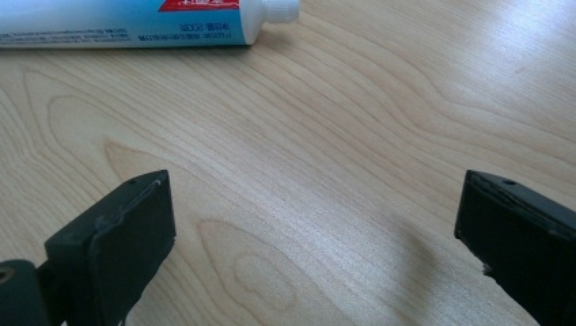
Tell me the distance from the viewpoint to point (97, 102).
about 14.1cm
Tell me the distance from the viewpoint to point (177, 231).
about 11.1cm
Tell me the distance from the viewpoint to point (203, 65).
about 15.4cm
